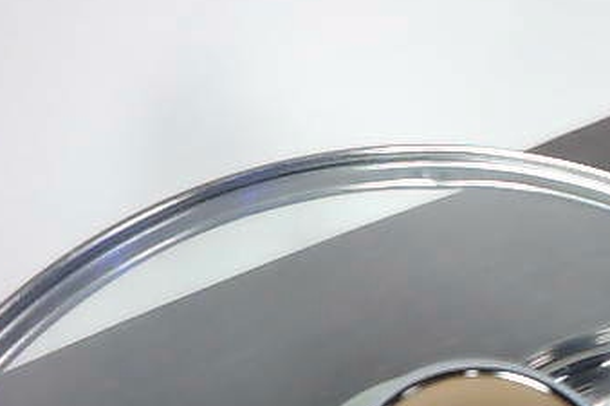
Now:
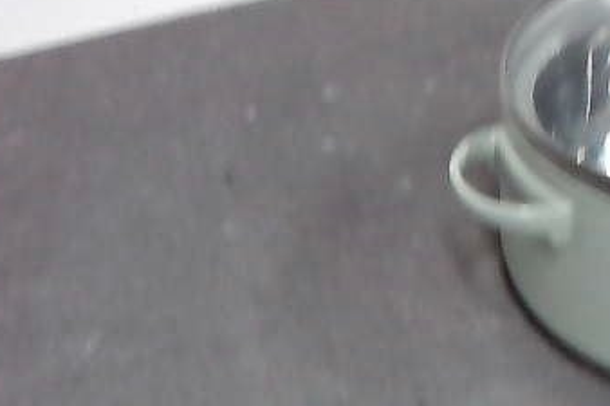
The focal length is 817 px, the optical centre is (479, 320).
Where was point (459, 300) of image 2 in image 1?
out of view
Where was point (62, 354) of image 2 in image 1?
out of view
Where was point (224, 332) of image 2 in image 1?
out of view
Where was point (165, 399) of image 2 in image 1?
out of view
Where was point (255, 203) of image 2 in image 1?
out of view
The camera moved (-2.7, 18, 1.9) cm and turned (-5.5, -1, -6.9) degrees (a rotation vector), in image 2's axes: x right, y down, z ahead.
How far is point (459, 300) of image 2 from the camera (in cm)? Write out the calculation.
Same point in image 1: out of view, so can't triangulate
Estimated depth ≈ 48.9 cm
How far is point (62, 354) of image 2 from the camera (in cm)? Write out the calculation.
Same point in image 1: out of view, so can't triangulate
Estimated depth ≈ 48.7 cm
